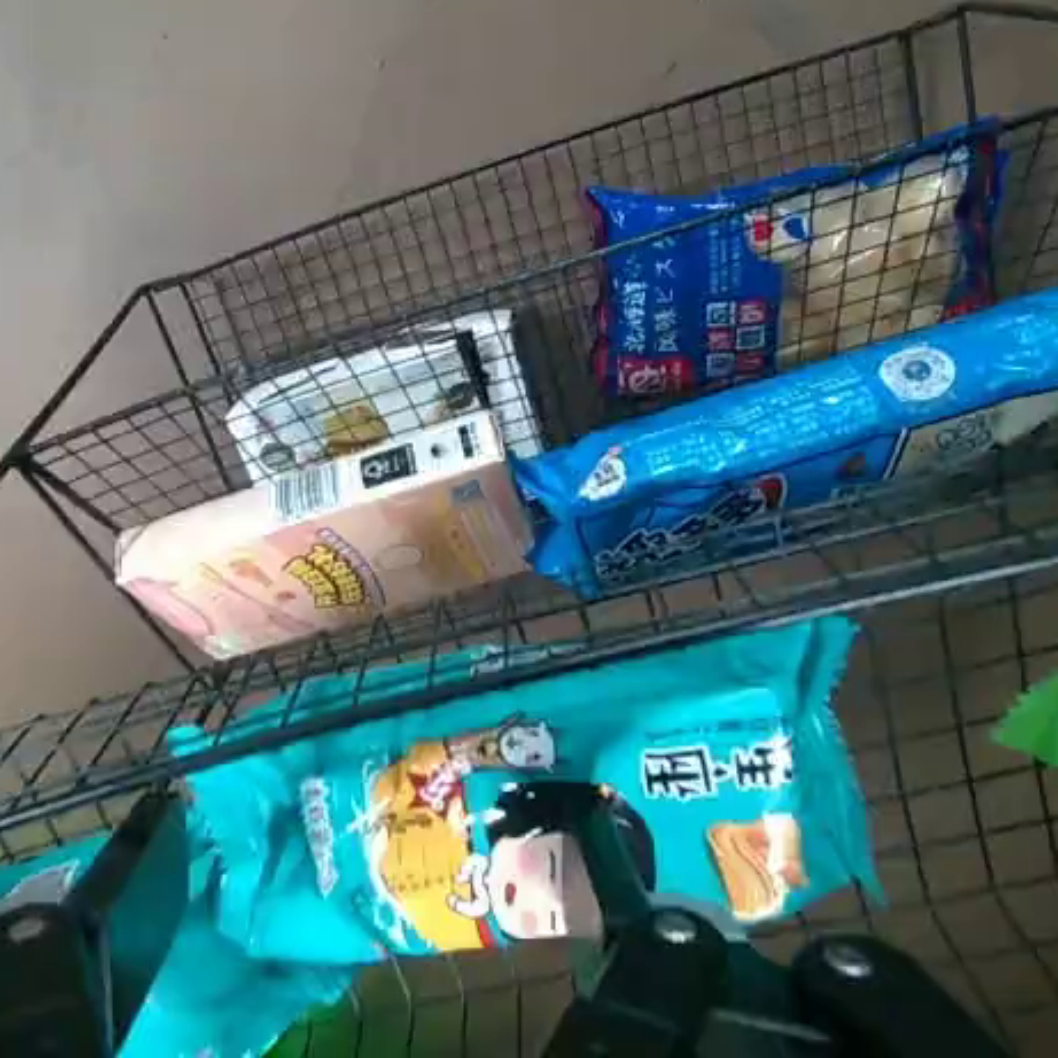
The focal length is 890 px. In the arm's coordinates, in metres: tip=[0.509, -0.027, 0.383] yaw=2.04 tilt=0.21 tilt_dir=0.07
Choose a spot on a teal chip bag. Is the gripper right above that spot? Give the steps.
Teal chip bag: pixel (494, 843)
Where the gripper would land: (378, 822)
Error right in the image ≈ 0.021 m
Error up in the image ≈ -0.001 m
Image right, in the arm's axes = (cos(yaw), sin(yaw)) = (cos(2.04), sin(2.04)) = (-0.452, 0.892)
Image up, in the arm's axes = (-sin(yaw), cos(yaw)) = (-0.892, -0.452)
Move = error right × image right + error up × image up = 0.021 × (-0.452, 0.892) + (-0.001) × (-0.892, -0.452) = (-0.009, 0.019) m
New position = tip + move = (0.509, -0.027) + (-0.009, 0.019) = (0.500, -0.008) m
Length of the move = √((-0.009)² + 0.019²) = 0.021 m
Lined up (within 0.02 m)? 0.021 ≥ 0.02, so no
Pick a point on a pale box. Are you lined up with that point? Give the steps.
Pale box: pixel (336, 542)
Where the gripper would land: (378, 822)
Error right in the image ≈ -0.042 m
Error up in the image ≈ -0.014 m (as if seen from straight overhead; perspective puts the point's pixel above the landing spot)
Image right, in the arm's axes = (cos(yaw), sin(yaw)) = (cos(2.04), sin(2.04)) = (-0.452, 0.892)
Image up, in the arm's axes = (-sin(yaw), cos(yaw)) = (-0.892, -0.452)
Move = error right × image right + error up × image up = -0.042 × (-0.452, 0.892) + (-0.014) × (-0.892, -0.452) = (0.031, -0.031) m
New position = tip + move = (0.509, -0.027) + (0.031, -0.031) = (0.540, -0.058) m
Length of the move = √(0.031² + (-0.031)²) = 0.044 m
Lined up (within 0.02 m)? 0.044 ≥ 0.02, so no
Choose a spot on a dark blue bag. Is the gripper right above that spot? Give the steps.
Dark blue bag: pixel (701, 292)
Where the gripper would land: (378, 822)
Error right in the image ≈ 0.113 m
Error up in the image ≈ 0.070 m
Image right, in the arm's axes = (cos(yaw), sin(yaw)) = (cos(2.04), sin(2.04)) = (-0.452, 0.892)
Image up, in the arm's axes = (-sin(yaw), cos(yaw)) = (-0.892, -0.452)
Move = error right × image right + error up × image up = 0.113 × (-0.452, 0.892) + 0.070 × (-0.892, -0.452) = (-0.114, 0.069) m
New position = tip + move = (0.509, -0.027) + (-0.114, 0.069) = (0.395, 0.042) m
Length of the move = √((-0.114)² + 0.069²) = 0.133 m
Lined up (within 0.02 m)? 0.133 ≥ 0.02, so no
